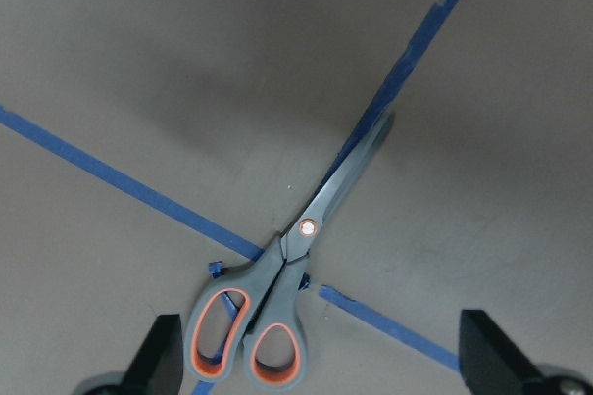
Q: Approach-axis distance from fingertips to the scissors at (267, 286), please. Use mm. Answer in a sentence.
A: The axial distance from the jaws to the scissors at (267, 286) is 105 millimetres.
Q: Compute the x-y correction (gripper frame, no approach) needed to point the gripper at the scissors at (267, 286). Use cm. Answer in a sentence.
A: The sideways and vertical offset from the gripper's axis to the scissors at (267, 286) is 2.2 centimetres left and 2.8 centimetres down.
